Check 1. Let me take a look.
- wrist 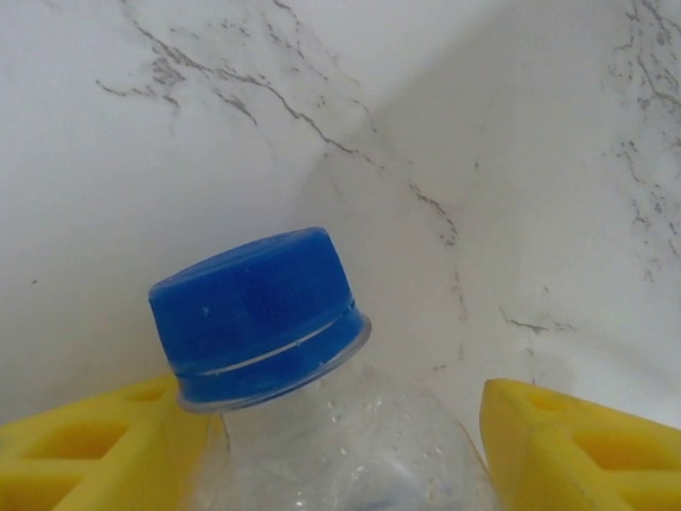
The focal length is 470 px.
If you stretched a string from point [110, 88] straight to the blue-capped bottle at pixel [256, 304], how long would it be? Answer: Straight line: 2.0 in.
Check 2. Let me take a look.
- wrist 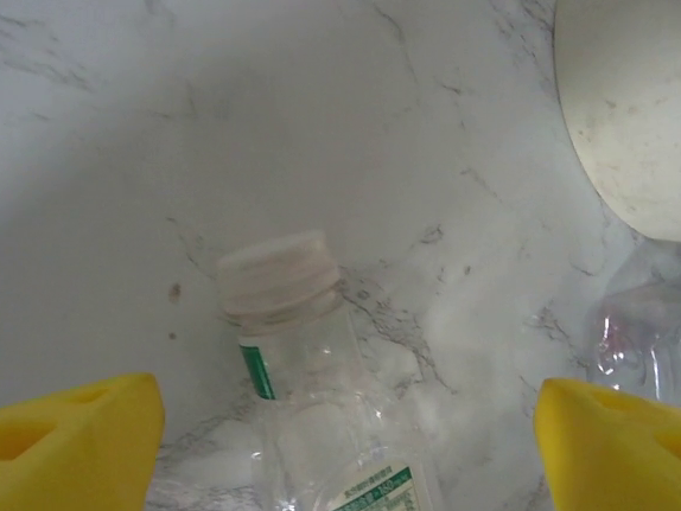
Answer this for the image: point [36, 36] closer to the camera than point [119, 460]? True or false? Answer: False.
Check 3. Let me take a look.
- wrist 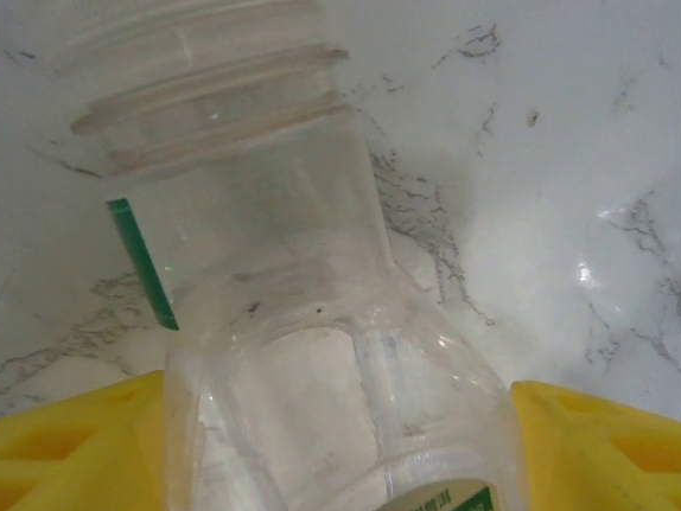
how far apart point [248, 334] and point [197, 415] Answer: That's roughly 0.9 in.
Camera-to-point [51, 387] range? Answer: Close to 3.7 in.
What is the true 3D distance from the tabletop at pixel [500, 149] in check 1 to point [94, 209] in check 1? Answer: About 3.5 in.
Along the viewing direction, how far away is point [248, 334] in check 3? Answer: Close to 4.1 in.
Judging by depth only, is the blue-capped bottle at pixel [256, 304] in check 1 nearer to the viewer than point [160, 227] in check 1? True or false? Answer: True.
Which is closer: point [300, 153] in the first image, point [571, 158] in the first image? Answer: Point [300, 153] in the first image is nearer the lens.
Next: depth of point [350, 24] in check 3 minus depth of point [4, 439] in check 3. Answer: It's 1.4 in farther away.
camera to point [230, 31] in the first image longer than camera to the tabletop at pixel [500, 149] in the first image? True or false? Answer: False.
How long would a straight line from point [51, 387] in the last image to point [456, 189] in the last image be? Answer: Best guess: 4.1 in.
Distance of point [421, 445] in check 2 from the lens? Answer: Around 8.7 in.
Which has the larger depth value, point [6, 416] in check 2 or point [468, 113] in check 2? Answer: It's point [468, 113] in check 2.
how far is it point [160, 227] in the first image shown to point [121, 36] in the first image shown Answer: About 1.4 in, straight-line.
